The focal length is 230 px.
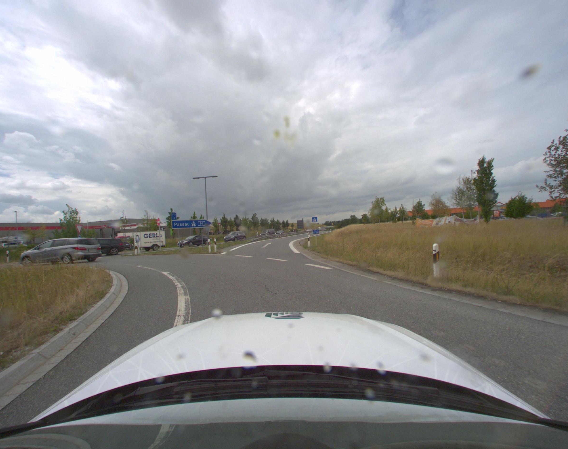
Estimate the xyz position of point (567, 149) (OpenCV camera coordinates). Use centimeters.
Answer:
(1713, -451, 1430)

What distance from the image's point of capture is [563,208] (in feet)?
50.6

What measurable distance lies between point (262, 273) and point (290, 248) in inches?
378

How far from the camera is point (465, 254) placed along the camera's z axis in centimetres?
814

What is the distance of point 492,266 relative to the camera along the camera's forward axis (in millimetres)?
7112

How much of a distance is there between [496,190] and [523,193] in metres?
21.8

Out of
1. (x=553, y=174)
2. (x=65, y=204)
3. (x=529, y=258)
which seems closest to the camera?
(x=529, y=258)

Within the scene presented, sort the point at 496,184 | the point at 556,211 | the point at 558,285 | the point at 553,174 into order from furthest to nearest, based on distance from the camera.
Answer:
the point at 496,184 → the point at 553,174 → the point at 556,211 → the point at 558,285

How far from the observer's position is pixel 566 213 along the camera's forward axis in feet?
50.3

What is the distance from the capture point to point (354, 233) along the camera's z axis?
2579cm

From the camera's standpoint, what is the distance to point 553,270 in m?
6.40

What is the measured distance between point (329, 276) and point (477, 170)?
77.8 feet

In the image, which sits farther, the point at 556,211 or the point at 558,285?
the point at 556,211

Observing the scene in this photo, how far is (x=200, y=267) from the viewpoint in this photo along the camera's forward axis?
9.81 meters

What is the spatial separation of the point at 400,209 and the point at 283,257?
51122 mm

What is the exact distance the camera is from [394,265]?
26.1 feet

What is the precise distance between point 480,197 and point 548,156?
699 cm

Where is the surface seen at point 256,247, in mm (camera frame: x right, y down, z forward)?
(-2515, 1986, 20347)

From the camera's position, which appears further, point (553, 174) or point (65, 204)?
point (65, 204)

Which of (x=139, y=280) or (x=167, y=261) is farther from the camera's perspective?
(x=167, y=261)

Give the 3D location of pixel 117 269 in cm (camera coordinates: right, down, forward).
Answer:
(-746, 197, 1022)

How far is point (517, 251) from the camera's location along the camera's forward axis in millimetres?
7653

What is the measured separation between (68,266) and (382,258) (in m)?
12.1
